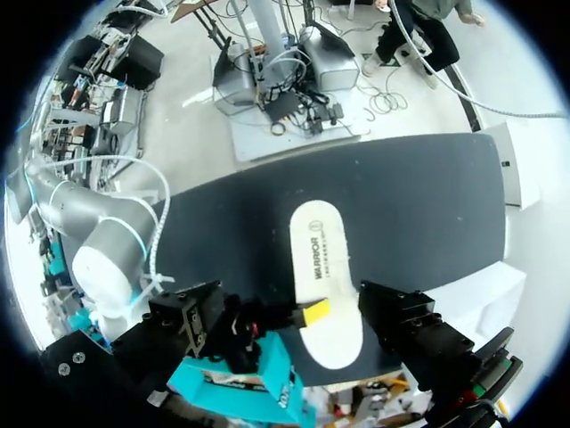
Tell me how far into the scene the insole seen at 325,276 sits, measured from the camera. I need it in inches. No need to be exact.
9 inches
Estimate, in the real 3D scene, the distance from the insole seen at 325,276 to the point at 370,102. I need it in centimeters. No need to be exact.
122 centimeters
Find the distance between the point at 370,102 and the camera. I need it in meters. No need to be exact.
0.97 meters
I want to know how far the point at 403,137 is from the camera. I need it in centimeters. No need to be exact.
32 centimeters
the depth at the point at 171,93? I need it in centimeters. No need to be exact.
113 centimeters
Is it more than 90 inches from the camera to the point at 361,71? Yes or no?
no
